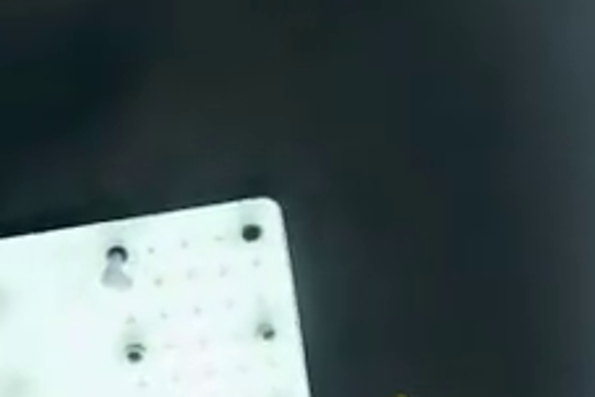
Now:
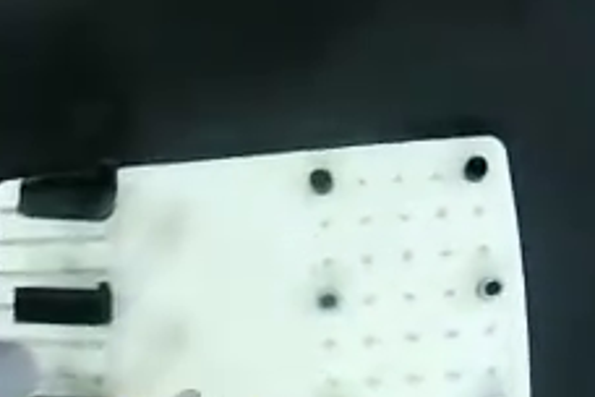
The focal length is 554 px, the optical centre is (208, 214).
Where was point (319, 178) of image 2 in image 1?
[116, 253]
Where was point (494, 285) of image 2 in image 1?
[269, 331]
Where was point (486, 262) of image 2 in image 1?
[264, 310]
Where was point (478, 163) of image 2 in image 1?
[253, 228]
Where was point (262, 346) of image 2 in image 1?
[89, 390]
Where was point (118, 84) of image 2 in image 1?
out of view
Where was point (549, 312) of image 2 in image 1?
[322, 340]
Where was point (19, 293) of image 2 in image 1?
out of view
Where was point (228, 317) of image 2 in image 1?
[58, 370]
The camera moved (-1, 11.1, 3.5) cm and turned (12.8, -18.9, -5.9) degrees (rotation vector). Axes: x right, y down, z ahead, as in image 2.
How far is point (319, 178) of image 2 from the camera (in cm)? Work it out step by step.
Same point in image 1: (116, 253)
Lens distortion: small
Without the rotation = (116, 253) rotated by (-12.8, 18.9, 5.9) degrees = (291, 382)
Disparity in y = 382 − 178 = 204 px
Pixels from centre = 382 − 214 = 168 px
Depth = (focal length × move down − pixels from centre × move ahead) ÷ disparity = (554 × 11.1 − 168 × 3.5) ÷ 204 = (6149.4 − 588) ÷ 204 = 5561.4 ÷ 204 = 27.3 cm
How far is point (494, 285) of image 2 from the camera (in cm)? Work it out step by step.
Same point in image 1: (269, 331)
Lens distortion: too large to triangulate
Depth ≈ 23.8 cm
